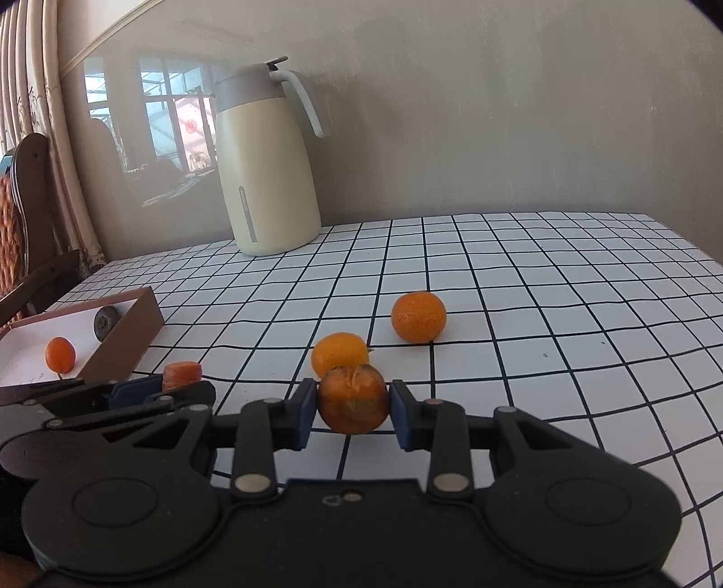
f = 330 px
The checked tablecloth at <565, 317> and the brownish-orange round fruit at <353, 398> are 0.204 meters apart.
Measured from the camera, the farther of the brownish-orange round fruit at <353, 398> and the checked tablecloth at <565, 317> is the checked tablecloth.
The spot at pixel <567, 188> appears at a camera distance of 0.453 meters.
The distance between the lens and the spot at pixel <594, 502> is 0.042 meters.
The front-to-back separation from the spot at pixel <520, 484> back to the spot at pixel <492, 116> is 0.376 meters.
